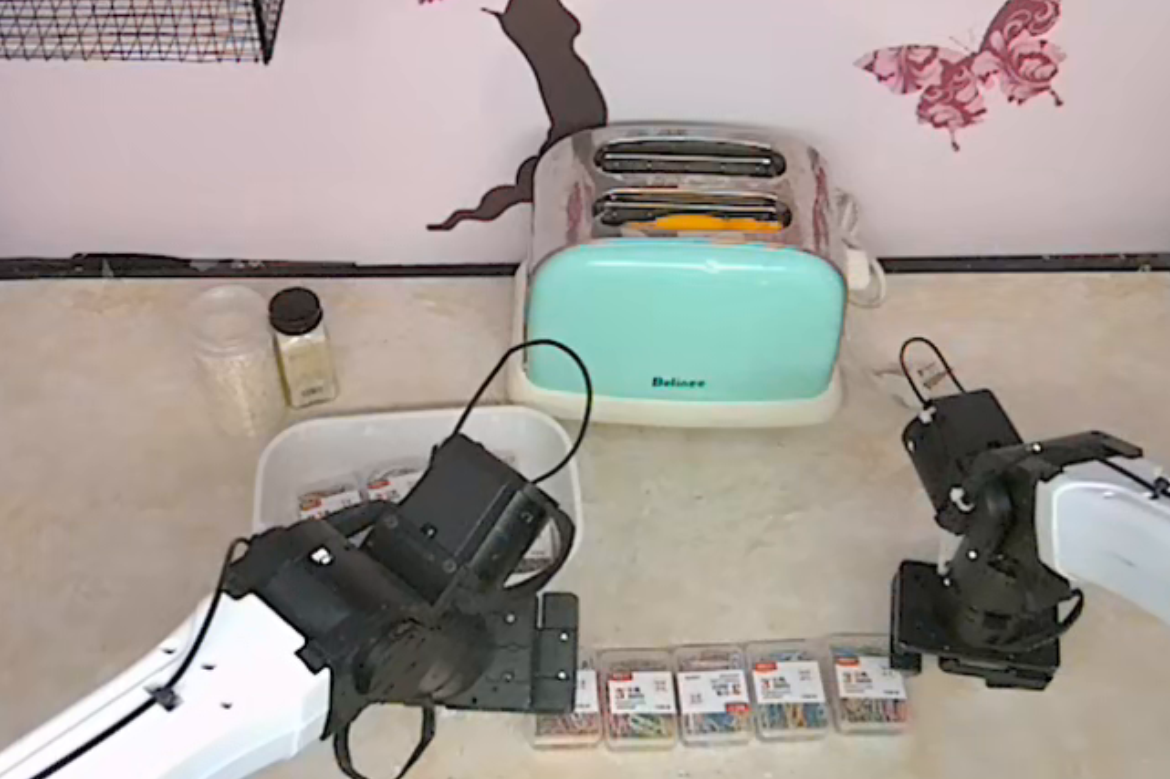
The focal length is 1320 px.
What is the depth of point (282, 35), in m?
0.92
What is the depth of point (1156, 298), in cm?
121.7
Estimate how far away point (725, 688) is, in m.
0.93
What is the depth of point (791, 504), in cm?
106.9
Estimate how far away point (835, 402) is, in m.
1.10
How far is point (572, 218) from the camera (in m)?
1.04
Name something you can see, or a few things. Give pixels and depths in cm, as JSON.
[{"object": "black-lidded spice jar", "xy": [309, 367], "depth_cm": 109.2}, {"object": "white plastic storage box", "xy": [298, 475], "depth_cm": 102.4}, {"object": "mint green toaster", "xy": [689, 272], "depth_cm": 99.3}, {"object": "clear plastic jar", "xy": [236, 358], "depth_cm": 104.8}]
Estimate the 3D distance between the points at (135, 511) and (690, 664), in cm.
46.4
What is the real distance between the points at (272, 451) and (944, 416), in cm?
50.0
